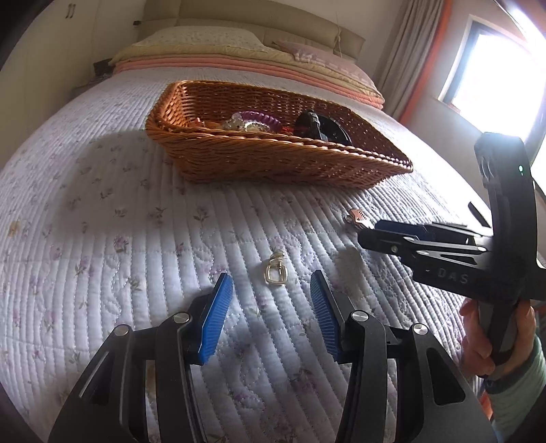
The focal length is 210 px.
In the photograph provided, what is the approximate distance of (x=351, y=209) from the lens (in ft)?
0.662

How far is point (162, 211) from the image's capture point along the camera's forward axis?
14.7 centimetres

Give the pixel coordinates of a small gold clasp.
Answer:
[274, 271]

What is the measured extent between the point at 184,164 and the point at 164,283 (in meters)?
0.092

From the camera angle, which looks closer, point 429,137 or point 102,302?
point 102,302

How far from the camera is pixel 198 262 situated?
12.9 centimetres

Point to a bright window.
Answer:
(494,75)

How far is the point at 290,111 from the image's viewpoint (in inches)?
11.24

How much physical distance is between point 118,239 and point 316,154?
162 mm

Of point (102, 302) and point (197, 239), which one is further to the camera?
point (197, 239)

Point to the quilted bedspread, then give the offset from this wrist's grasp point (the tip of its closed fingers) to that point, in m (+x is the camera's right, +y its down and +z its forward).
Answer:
[102,239], offset (-0.123, -0.025, -0.016)

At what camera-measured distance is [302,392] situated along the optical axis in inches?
3.50

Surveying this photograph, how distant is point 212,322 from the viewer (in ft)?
0.264

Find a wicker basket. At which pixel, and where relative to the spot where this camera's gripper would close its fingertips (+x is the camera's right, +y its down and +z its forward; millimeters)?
(273, 160), offset (0, -87, 34)

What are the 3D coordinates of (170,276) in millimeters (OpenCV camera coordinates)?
(-64, 31, 116)

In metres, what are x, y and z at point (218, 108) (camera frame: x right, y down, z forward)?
(-0.075, -0.162, 0.251)

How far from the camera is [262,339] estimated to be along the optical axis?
0.108 m

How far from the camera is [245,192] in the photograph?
0.605 feet

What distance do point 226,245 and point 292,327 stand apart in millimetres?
71

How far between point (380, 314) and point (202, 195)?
17.2 cm
